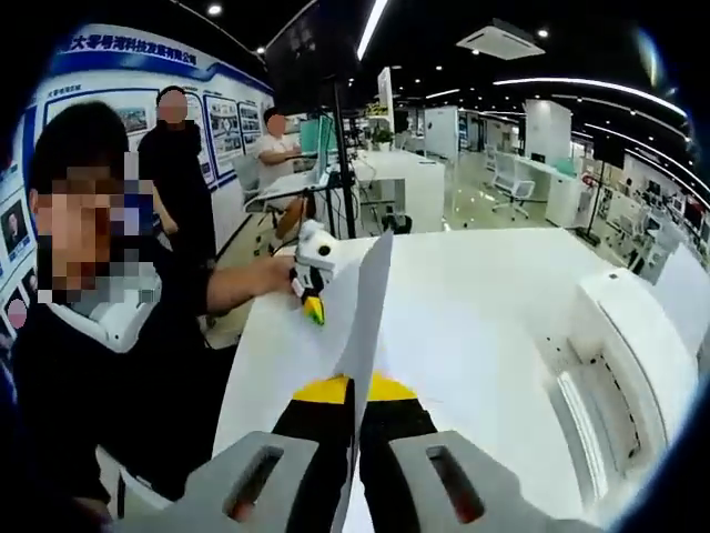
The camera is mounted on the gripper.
**Question:** The surface at column 210, row 147 farther than the surface at column 423, row 349 by, in cm? No need to be exact. Digits only.
**Answer:** 163

**Question:** The surface at column 250, row 118 farther than the surface at column 443, row 299 by, in cm? No need to be exact. Digits only.
**Answer:** 257

**Question:** The surface at column 257, row 126 farther than the surface at column 414, row 169 by, in cm? No need to be exact. Digits only.
**Answer:** 153

**Question:** What depth does the camera see the surface at column 447, row 214 at, in cm? No need to be exact. Digits only.
**Answer:** 287

**Question:** what's the real distance the surface at column 210, row 147 to the surface at column 250, row 118
Report lengths in cm. No need to be exact. Digits only.
**Answer:** 156

**Question:** Give an estimate of the distance between the surface at column 414, row 169 and the surface at column 443, row 299. Report lengths in cm. No need to be exact. Digits only.
**Answer:** 172

